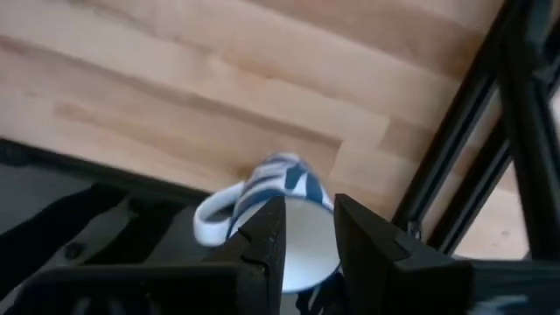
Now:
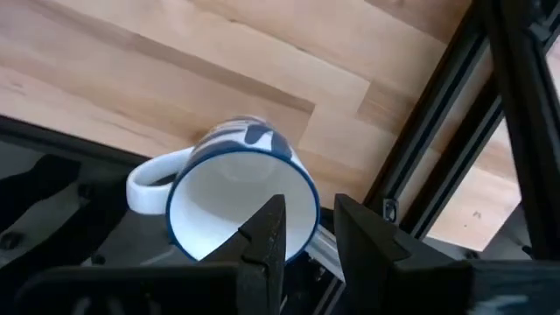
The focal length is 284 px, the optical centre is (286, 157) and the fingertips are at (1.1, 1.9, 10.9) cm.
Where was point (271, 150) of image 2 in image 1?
[306, 195]
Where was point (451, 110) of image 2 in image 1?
[469, 139]
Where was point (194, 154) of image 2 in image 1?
[246, 196]
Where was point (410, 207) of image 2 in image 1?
[435, 229]
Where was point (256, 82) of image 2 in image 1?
[291, 125]
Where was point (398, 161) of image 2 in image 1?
[421, 185]
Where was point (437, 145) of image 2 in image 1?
[459, 169]
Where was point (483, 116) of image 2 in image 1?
[501, 144]
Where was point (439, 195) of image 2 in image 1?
[464, 216]
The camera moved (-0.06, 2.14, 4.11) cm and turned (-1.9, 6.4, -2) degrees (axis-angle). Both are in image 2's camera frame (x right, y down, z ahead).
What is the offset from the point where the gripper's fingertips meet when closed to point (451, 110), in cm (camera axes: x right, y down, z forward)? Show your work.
In image 1: (469, 139)
Lens distortion: small
With the camera's turn undone = (469, 139) rotated by (1.9, -6.4, 2) degrees = (428, 136)
Shift in y = 136 - 110 = 26 px
Pixels from centre = 136 - 157 = -21 px
Depth = (focal length × move down - pixels from centre × move ahead) / shift = (284 × 2.14 - (-21) × 4.11) / 26 = (607.76 - (-86.31)) / 26 = 694.07 / 26 = 26.7 cm
Right of the camera = (x - centre x) × depth / focal length = (451 - 286) × 26.7 / 284 = 15.5 cm
Down from the camera = (y - centre y) × depth / focal length = (110 - 157) × 26.7 / 284 = -4.4 cm
From the fingertips = (right, down, depth) - fingertips = (15.5, -4.4, 26.7) - (1.1, 1.9, 10.9) = (14.4, -6.3, 15.8) cm
Between the fingers? no
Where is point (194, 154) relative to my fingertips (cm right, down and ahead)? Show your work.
In image 1: (246, 196)
Lens distortion: small
With the camera's turn undone = (246, 196) rotated by (1.9, -6.4, 2) degrees = (212, 185)
Shift in y = 185 - 154 = 31 px
Pixels from centre = 185 - 157 = 28 px
Depth = (focal length × move down - pixels from centre × move ahead) / shift = (284 × 2.14 - 28 × 4.11) / 31 = (607.76 - 115.08) / 31 = 492.68 / 31 = 15.9 cm
Right of the camera = (x - centre x) × depth / focal length = (194 - 286) × 15.9 / 284 = -5.2 cm
Down from the camera = (y - centre y) × depth / focal length = (154 - 157) × 15.9 / 284 = -0.2 cm
From the fingertips = (right, down, depth) - fingertips = (-5.2, -0.2, 15.9) - (1.1, 1.9, 10.9) = (-6.3, -2.1, 5.0) cm
Between the fingers? no
